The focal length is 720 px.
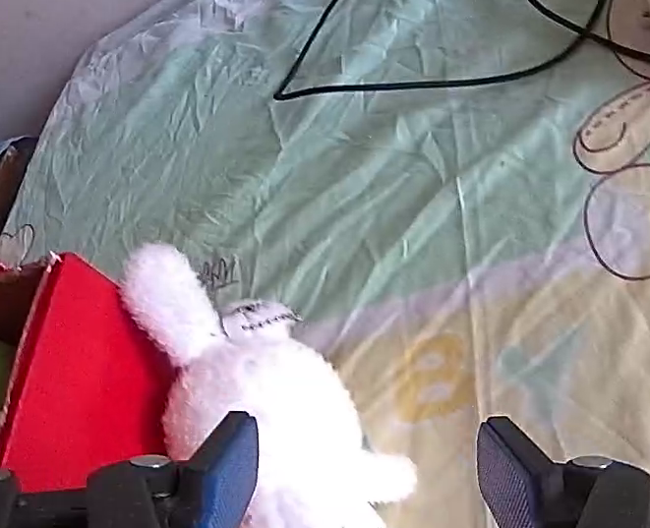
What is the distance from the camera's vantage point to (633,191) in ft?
0.949

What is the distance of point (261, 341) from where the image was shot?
27.8cm

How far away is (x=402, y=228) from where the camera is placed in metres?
0.352

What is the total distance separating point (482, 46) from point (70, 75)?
20.63 inches

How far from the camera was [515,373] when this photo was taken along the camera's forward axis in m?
0.281

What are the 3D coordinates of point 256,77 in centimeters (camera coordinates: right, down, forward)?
(-4.8, -12.9, 49.7)

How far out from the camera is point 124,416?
0.905ft

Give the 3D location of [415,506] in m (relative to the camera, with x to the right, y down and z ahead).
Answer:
(0.035, 0.095, 0.276)

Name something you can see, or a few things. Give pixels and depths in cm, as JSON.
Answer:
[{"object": "red box", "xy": [76, 388], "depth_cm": 25.8}, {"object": "fluffy white rabbit", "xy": [292, 447], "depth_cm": 25.8}]

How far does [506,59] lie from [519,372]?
17.4 cm

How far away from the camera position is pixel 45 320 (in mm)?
252

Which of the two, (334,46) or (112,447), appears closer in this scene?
(112,447)

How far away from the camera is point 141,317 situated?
0.279 meters

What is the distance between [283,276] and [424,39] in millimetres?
163

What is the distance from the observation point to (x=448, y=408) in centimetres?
29.0

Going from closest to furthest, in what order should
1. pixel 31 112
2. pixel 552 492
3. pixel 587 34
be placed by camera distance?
pixel 552 492, pixel 587 34, pixel 31 112

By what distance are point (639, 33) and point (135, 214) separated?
33.8 centimetres
